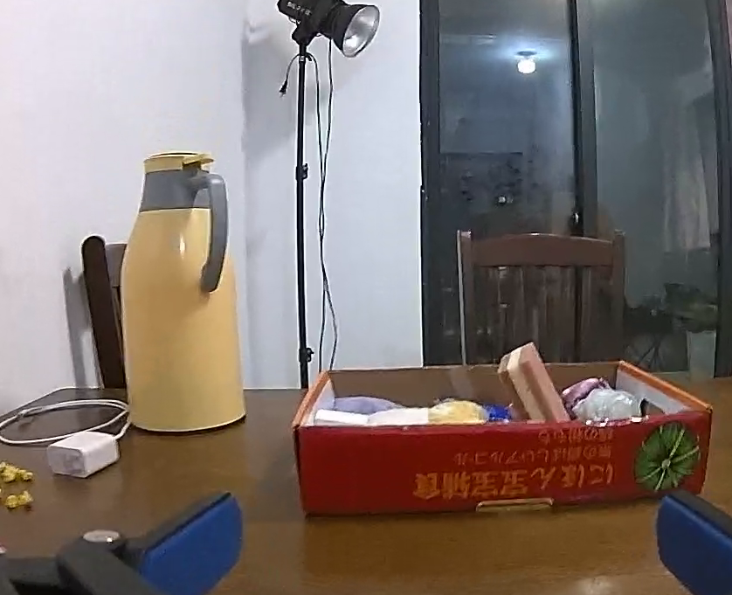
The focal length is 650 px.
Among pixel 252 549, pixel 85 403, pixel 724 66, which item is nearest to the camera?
pixel 252 549

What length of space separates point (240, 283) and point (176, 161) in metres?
1.46

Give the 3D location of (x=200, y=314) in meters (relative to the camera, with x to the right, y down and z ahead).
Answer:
(-0.177, 0.016, 0.684)

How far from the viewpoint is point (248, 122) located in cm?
211.4

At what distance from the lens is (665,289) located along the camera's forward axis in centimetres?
224.1

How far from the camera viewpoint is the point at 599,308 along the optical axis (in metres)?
1.49

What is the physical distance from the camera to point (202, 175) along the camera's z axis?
2.251 feet

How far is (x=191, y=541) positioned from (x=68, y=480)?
0.50 m

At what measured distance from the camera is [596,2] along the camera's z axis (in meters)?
2.14

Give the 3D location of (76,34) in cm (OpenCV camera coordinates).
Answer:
(-49.2, -43.8, 95.2)

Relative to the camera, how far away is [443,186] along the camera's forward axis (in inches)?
88.01

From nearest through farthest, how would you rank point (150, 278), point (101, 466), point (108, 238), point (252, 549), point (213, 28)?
point (252, 549)
point (101, 466)
point (150, 278)
point (108, 238)
point (213, 28)

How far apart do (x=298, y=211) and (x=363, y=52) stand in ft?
2.00

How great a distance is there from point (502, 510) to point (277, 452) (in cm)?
24.8

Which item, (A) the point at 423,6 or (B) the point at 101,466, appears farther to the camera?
(A) the point at 423,6

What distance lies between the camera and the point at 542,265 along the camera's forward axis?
1.46m

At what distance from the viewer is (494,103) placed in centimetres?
221.4

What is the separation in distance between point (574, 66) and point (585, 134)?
26.1 cm

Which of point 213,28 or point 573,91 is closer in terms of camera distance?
point 213,28

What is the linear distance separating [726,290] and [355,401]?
2027 mm

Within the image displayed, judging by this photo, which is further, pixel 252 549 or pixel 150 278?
pixel 150 278

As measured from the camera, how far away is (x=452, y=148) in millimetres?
2235

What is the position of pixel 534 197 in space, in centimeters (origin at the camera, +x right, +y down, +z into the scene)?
(58.6, -35.6, 223.4)
